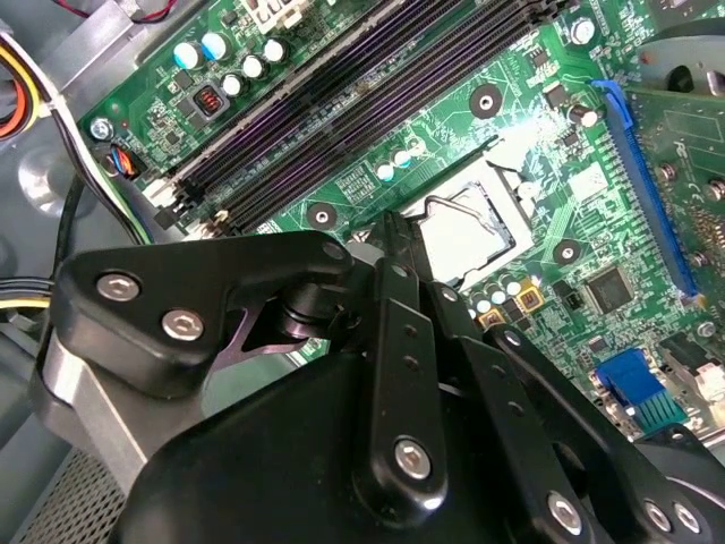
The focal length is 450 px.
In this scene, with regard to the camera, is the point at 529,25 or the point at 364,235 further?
the point at 364,235

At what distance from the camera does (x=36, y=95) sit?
14.0 cm

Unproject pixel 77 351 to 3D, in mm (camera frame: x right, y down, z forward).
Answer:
(-45, 13, 70)

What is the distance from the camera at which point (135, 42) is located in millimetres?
159

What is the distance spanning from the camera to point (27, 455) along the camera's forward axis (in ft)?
0.64

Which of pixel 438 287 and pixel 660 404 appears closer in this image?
pixel 438 287

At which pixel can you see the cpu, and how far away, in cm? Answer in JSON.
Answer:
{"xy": [467, 235], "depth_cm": 18.4}

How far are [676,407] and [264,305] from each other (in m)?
0.20

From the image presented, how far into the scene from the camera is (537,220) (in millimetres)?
189

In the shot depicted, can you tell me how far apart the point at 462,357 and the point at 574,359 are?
0.507 ft

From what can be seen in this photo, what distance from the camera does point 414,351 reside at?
88mm

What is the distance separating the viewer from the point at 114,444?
0.07 meters

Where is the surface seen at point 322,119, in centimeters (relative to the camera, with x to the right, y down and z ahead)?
(-1.5, -5.5, 16.6)

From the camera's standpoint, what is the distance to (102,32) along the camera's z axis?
6.07 inches

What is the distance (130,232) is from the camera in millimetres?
178

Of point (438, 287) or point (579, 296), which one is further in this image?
point (579, 296)

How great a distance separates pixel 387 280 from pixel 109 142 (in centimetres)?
12.2

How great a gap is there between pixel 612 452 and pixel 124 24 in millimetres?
192
